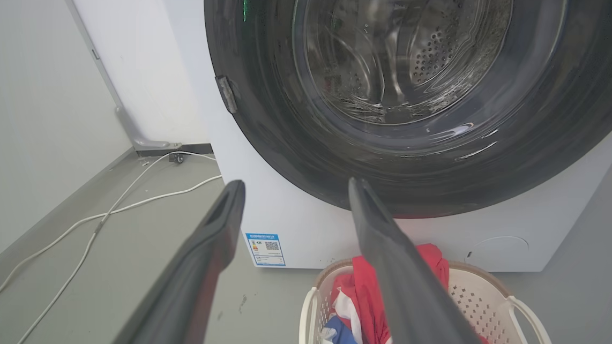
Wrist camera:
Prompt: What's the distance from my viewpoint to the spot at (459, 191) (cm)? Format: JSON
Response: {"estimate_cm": 35.9}

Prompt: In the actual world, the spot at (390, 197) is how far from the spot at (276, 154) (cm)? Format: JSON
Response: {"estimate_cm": 17.8}

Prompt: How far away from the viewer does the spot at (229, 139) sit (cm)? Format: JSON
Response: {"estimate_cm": 41.1}

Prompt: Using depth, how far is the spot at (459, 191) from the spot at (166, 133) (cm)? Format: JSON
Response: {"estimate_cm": 112.5}

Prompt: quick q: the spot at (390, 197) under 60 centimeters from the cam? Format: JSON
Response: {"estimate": true}

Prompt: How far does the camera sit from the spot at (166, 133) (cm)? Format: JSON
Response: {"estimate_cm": 111.7}

